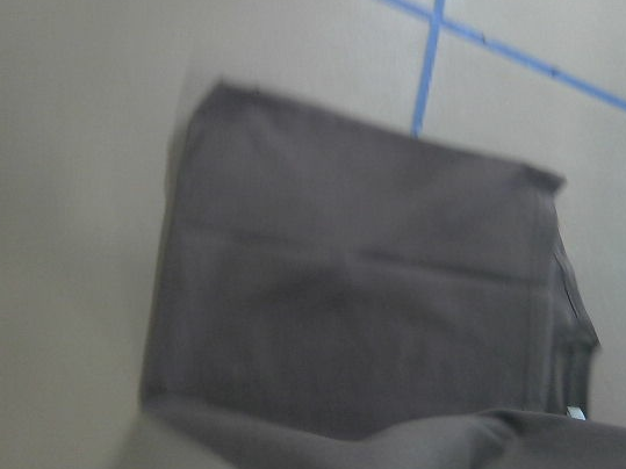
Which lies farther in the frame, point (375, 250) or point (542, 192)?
point (542, 192)

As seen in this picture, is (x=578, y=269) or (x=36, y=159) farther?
(x=578, y=269)

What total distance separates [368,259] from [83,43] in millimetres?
248

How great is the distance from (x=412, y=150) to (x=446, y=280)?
0.350 ft

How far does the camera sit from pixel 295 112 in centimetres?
40.8

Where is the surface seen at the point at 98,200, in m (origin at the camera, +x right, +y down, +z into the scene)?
(-0.139, -0.022, 0.358)

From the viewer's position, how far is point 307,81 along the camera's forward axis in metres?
0.42

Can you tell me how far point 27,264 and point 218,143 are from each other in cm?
14.5

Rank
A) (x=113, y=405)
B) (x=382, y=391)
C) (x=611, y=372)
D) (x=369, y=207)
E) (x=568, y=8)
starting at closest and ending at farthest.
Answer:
(x=113, y=405), (x=382, y=391), (x=369, y=207), (x=611, y=372), (x=568, y=8)

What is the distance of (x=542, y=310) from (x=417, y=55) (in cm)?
23.4

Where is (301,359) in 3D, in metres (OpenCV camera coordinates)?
(-0.008, 0.087, 0.374)

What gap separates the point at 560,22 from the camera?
0.50 metres

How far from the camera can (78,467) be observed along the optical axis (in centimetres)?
32.4

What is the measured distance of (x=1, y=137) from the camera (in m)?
0.35

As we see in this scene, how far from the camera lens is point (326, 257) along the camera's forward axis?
0.39 meters

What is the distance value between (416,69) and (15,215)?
31.4 cm

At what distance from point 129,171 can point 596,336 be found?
39.1 cm

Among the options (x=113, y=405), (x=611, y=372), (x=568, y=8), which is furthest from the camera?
(x=568, y=8)

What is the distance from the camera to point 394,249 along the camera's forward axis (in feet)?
1.34

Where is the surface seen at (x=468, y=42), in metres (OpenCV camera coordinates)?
(0.135, -0.166, 0.466)

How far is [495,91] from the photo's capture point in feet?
1.52

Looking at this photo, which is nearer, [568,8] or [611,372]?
[611,372]

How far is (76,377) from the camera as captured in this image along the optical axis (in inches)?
13.12
